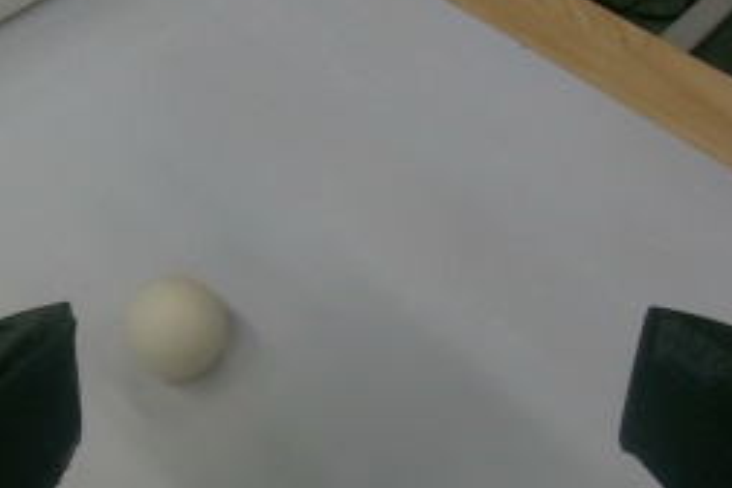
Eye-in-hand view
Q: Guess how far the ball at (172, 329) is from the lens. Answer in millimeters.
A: Somewhere near 227 millimeters.
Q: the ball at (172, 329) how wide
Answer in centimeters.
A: I'd estimate 3.9 centimeters.
